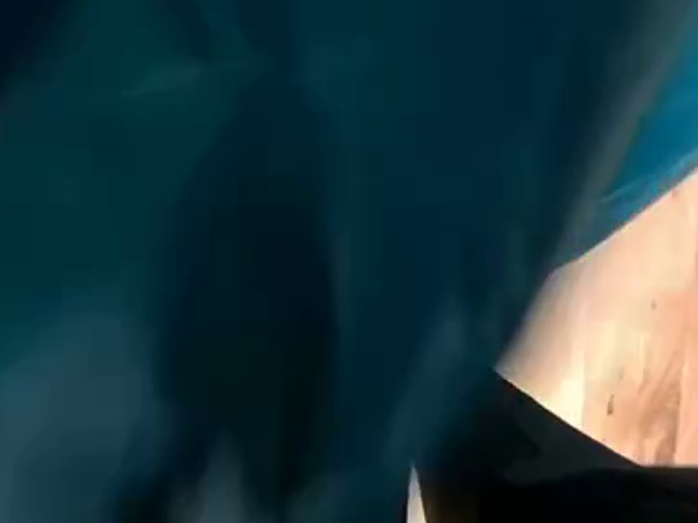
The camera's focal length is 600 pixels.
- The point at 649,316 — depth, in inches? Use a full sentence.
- The camera is separated from the point at 649,316 by 10.1 in.
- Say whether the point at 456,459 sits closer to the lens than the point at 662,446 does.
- yes
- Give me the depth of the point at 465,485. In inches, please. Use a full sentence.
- Along the camera's viewing axis, the point at 465,485 is 2.8 in out.
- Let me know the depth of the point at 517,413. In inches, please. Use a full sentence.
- The camera depth at the point at 517,413 is 2.8 in.
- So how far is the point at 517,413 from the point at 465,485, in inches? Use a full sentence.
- From the point at 517,413 to the point at 465,485 it is 0.4 in.
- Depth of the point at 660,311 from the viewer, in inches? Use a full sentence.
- From the lens, the point at 660,311 is about 10.1 in away.
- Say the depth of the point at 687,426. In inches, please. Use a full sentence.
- The distance between the lens and the point at 687,426 is 10.4 in.
